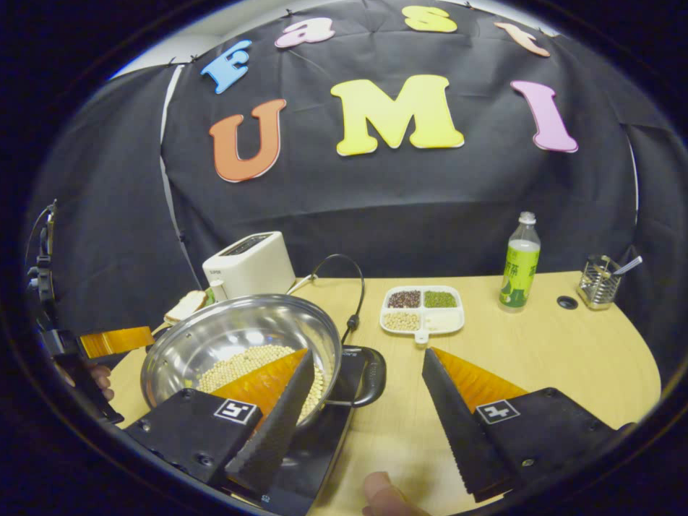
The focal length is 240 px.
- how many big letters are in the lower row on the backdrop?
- there are three letters in the lower row.
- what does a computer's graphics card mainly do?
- it mainly works out the images that get shown on the screen.
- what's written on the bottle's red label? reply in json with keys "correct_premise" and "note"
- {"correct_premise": false, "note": "the bottle's label is green, not red"}
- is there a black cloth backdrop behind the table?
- yes, a black cloth hangs behind the table.
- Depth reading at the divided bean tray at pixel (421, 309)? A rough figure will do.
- Around 418mm.
